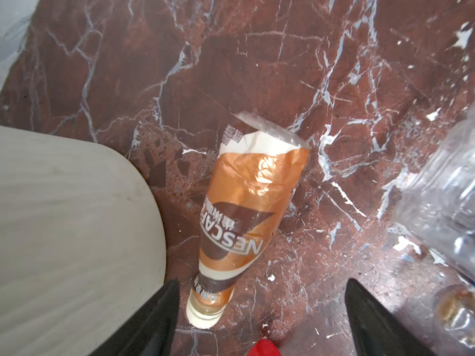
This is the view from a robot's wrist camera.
In the gripper frame, how far must I translate up or down so I'm aligned with the coffee bottle at (249, 197) in mm? Count down as positive. -> -25
In the gripper frame, how far must I translate up or down so I'm aligned with the bin at (55, 216) in mm? Use signs: + is down. -> -11
Tell me if the bin at (55, 216) is further right than the fingers. Reply YES or NO. -> NO
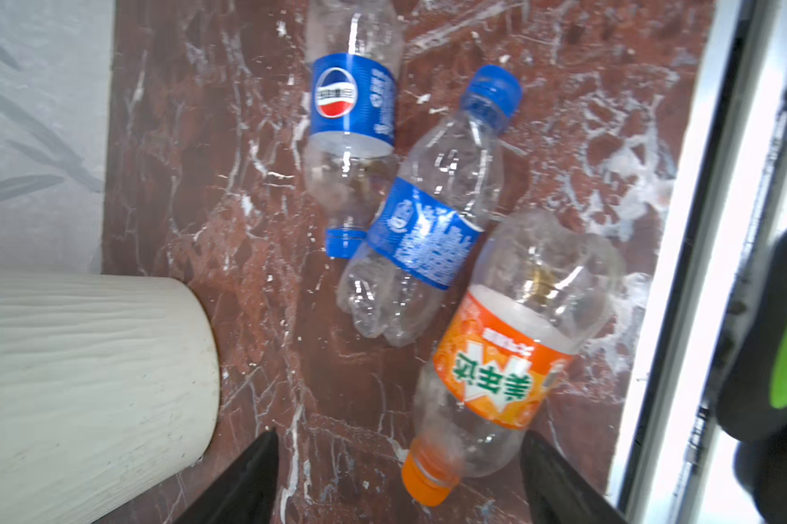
In the gripper frame, how far must I translate up or down so I'm aligned with the blue label at (430, 228) in mm? Count down as positive. -> -32
Tell me if the blue label at (430, 228) is further right than the fingers. Reply YES or NO. -> YES
